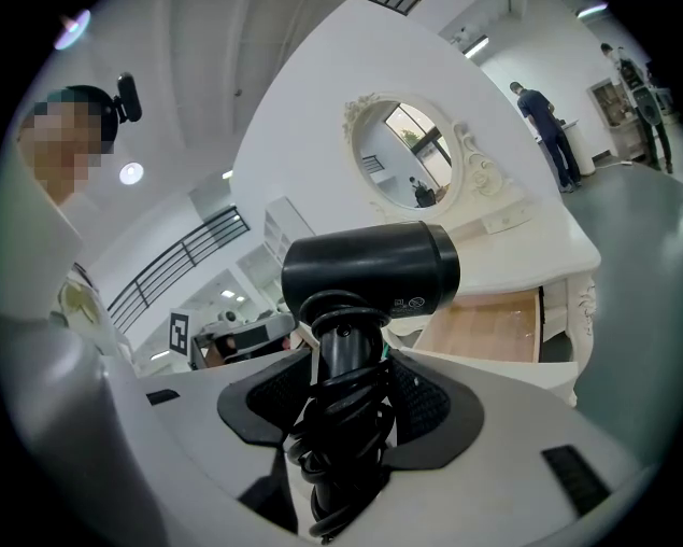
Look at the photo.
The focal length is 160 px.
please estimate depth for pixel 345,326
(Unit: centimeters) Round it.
I'd estimate 10cm.
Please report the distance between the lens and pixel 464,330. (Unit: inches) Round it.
Pixel 464,330 sits about 17in away.
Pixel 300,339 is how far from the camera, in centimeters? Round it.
Around 253cm.
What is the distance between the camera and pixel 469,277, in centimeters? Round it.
It's roughly 40cm from the lens.
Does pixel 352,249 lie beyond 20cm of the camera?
no
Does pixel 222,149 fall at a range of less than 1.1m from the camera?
no
